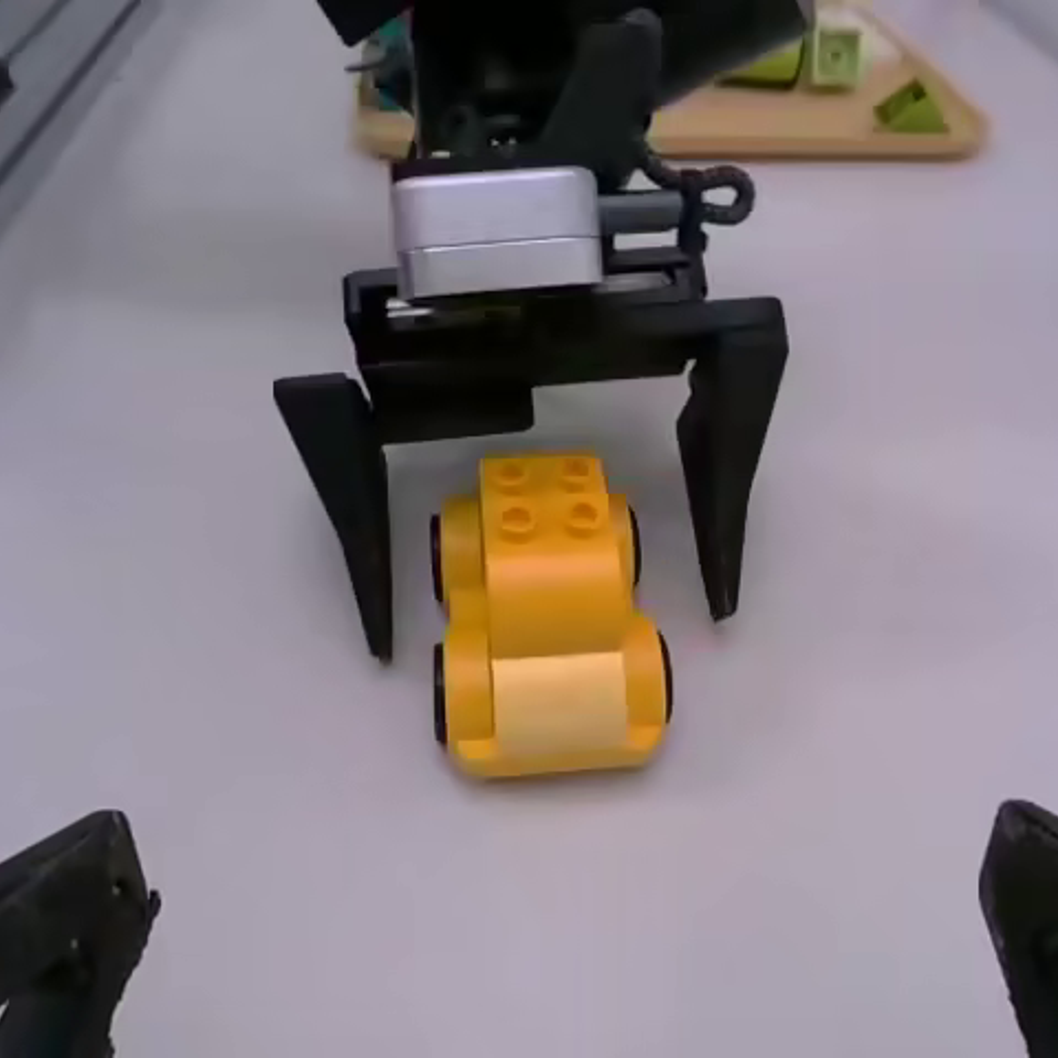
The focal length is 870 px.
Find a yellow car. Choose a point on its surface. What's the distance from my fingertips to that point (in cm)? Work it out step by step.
Where the fingertips would meet: pixel (564, 856), depth ≈ 9.5 cm
Yellow car: pixel (552, 673), depth ≈ 20.6 cm
Ahead = object depth − fingertip depth = 20.6 − 9.5 = 11.1 cm
Right of the fingertips ≈ -0.2 cm
Down from the fingertips ≈ -0.3 cm
Distance = √(ahead² + right² + down²) = √(11.1² + (-0.2)² + (-0.3)²) = 11.1 cm
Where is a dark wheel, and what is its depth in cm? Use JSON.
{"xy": [439, 684], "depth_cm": 21.7}
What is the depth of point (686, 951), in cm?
20.0
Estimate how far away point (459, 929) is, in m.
0.201
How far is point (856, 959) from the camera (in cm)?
20.0
